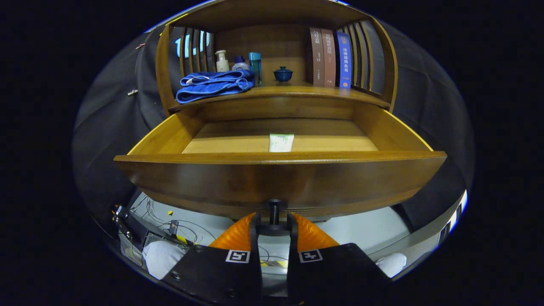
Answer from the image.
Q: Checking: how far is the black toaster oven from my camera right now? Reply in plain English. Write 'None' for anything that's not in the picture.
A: None
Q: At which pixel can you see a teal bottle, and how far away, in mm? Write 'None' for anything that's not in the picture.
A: (255,65), 342 mm
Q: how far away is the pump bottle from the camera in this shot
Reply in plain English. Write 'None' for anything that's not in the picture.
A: In this image, the depth of the pump bottle is roughly 329 mm.
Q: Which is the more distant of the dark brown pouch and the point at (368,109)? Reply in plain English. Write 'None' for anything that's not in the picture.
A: None
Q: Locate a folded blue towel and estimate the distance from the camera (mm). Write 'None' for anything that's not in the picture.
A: (212,84), 240 mm
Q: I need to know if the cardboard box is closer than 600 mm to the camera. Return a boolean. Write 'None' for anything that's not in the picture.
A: None
